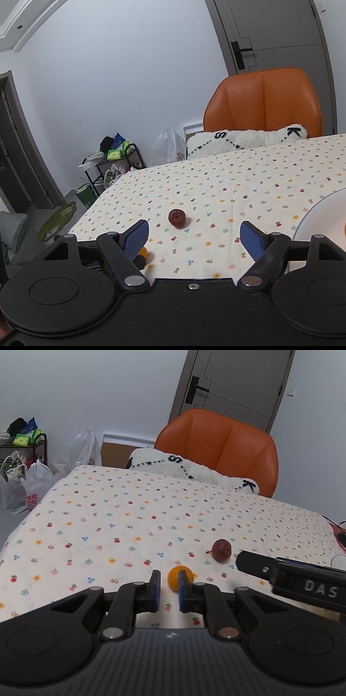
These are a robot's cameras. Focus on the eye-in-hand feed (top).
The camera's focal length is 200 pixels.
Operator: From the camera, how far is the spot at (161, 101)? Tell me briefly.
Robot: In this image, the depth of the spot at (161, 101) is roughly 163.7 cm.
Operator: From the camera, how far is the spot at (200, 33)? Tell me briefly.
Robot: In this image, the depth of the spot at (200, 33) is roughly 126.2 cm.
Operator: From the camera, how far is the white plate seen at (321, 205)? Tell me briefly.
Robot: In this image, the depth of the white plate seen at (321, 205) is roughly 16.2 cm.
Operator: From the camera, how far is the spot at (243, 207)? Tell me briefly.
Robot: In this image, the depth of the spot at (243, 207) is roughly 26.5 cm.
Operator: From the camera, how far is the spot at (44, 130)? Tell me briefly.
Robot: In this image, the depth of the spot at (44, 130) is roughly 220.0 cm.
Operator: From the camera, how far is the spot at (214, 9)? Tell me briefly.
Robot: In this image, the depth of the spot at (214, 9) is roughly 111.8 cm.
